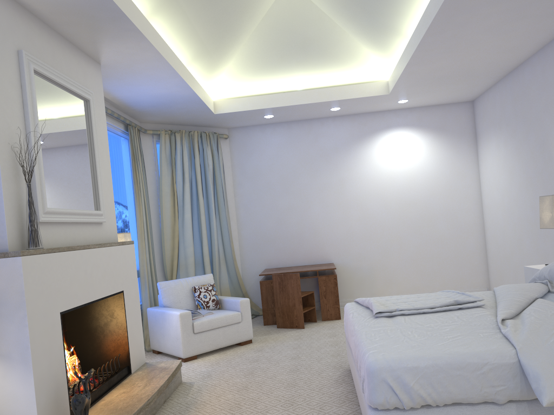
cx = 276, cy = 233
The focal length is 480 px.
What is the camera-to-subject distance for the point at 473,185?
613cm

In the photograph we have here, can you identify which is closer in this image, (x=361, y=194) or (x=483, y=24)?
(x=483, y=24)

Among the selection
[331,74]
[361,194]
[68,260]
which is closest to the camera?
[68,260]

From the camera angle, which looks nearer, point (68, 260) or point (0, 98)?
point (0, 98)

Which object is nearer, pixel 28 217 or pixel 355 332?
pixel 28 217

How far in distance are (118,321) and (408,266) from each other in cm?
396

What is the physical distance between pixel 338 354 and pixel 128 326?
5.73 ft

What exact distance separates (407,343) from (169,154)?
4.18 metres

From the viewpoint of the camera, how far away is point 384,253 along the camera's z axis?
623 centimetres

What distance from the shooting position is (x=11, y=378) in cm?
231

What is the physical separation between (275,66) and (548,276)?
345 centimetres

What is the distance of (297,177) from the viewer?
630 cm

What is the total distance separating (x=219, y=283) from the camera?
599 centimetres

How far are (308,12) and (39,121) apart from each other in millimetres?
3027

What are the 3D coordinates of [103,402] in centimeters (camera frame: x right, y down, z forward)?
(-105, 103, 289)

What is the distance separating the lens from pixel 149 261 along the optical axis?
16.9 ft

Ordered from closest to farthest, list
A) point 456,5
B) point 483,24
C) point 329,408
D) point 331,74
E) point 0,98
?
point 0,98 < point 329,408 < point 456,5 < point 483,24 < point 331,74

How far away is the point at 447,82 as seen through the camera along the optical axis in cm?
513

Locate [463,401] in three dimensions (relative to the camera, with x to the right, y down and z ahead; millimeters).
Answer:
(807, 730, 2074)

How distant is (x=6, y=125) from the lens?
2.45 meters

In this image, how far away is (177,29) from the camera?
393cm

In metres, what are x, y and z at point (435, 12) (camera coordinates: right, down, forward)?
(1.10, -1.54, 3.34)

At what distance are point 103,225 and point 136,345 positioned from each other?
93 centimetres
